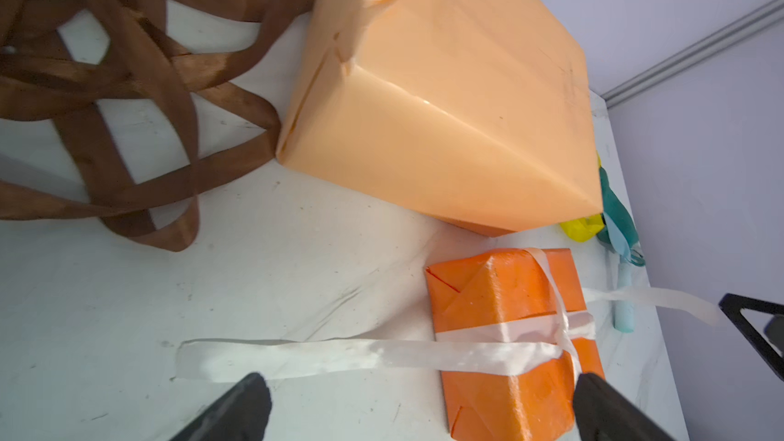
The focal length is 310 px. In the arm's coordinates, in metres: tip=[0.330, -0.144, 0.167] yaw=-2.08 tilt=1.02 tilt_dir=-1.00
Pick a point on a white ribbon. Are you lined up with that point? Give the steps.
White ribbon: at (326, 354)
Going straight down, the gripper lands at: (291, 368)
Gap right in the image ~ 0.023 m
Gap up in the image ~ 0.007 m
Image right, in the arm's axes = (cos(yaw), sin(yaw)) = (cos(-2.08), sin(-2.08)) = (-0.487, -0.873)
Image up, in the arm's axes = (-sin(yaw), cos(yaw)) = (0.873, -0.487)
Move = gap right * image right + gap up * image up = 0.023 * (-0.487, -0.873) + 0.007 * (0.873, -0.487) = (-0.005, -0.023) m
New position = tip + move = (0.330, -0.144) + (-0.005, -0.023) = (0.325, -0.167) m
Distance to move = sqrt((-0.005)**2 + (-0.023)**2) = 0.024 m
Lined up (within 0.02 m)? 0.024 >= 0.02, so no
